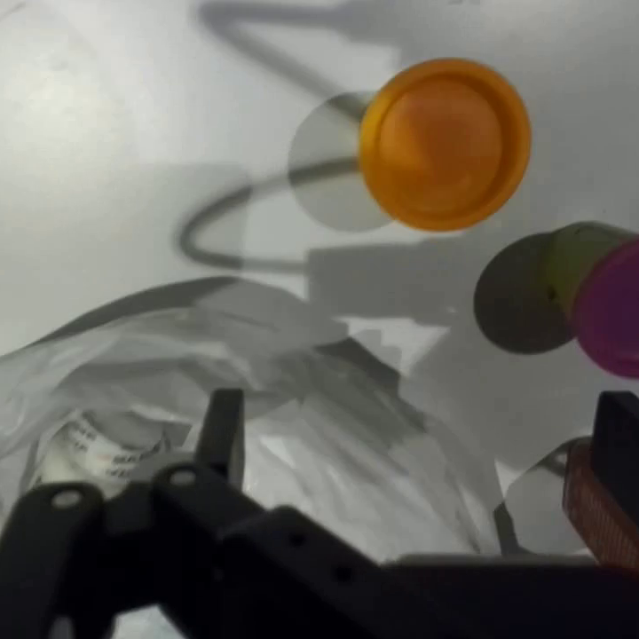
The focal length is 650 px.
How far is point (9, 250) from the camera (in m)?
0.254
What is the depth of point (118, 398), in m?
0.211
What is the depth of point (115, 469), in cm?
24.7
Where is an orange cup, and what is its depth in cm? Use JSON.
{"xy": [447, 130], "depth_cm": 19.4}
